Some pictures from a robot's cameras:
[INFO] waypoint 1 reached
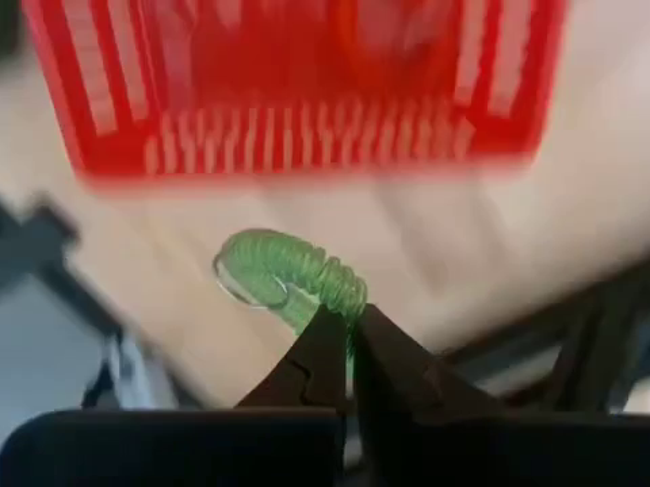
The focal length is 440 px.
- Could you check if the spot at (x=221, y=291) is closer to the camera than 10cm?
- No
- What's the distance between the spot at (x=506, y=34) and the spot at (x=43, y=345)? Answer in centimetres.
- 27.1cm
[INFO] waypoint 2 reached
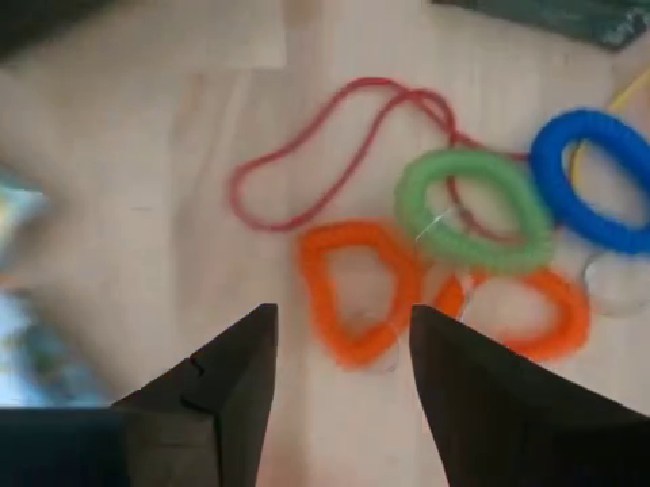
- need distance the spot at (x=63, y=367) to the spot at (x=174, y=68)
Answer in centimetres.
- 12.3cm
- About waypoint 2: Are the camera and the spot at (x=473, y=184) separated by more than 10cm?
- Yes
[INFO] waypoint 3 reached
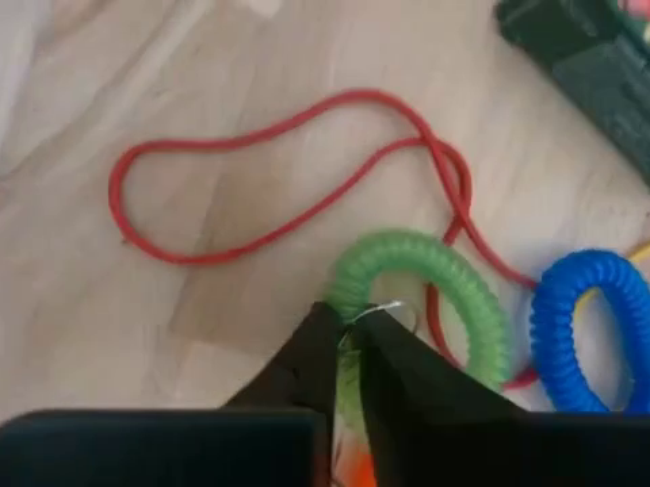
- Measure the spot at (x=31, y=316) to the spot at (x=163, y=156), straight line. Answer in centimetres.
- 4.7cm
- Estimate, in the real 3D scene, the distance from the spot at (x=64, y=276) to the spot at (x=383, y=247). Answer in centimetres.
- 7.4cm
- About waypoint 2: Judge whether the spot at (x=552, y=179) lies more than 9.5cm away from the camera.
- Yes
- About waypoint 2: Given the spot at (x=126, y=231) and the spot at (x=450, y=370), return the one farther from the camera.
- The spot at (x=126, y=231)
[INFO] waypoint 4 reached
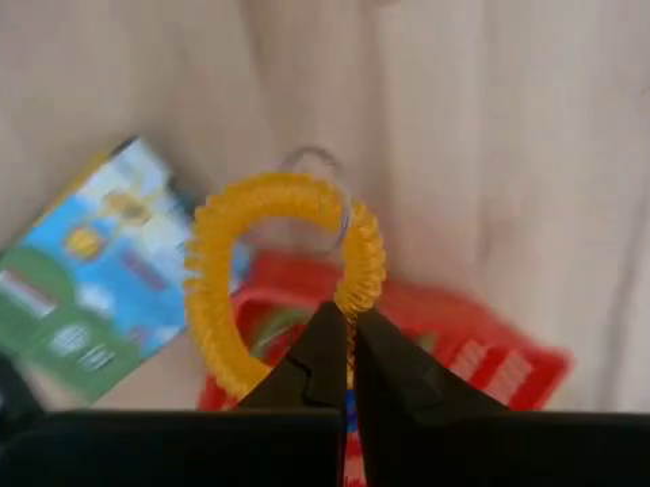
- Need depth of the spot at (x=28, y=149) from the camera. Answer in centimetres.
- 17.3cm
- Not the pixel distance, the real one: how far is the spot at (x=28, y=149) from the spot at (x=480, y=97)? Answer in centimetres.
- 19.0cm
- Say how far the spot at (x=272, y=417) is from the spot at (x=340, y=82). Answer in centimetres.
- 16.7cm
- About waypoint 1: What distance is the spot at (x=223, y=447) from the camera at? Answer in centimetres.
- 3.4cm
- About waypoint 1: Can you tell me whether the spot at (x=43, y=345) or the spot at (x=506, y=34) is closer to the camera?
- The spot at (x=506, y=34)
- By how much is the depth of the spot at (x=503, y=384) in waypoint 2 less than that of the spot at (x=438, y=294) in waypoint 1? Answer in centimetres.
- 17.3cm
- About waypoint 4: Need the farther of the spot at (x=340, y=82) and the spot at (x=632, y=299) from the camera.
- The spot at (x=632, y=299)
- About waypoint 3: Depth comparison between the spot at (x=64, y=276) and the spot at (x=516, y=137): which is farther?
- The spot at (x=516, y=137)
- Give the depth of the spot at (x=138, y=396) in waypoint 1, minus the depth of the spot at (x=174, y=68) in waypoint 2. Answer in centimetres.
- 6.7cm
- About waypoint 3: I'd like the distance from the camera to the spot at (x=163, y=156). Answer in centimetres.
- 10.0cm
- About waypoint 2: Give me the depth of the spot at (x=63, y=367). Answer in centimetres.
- 16.2cm
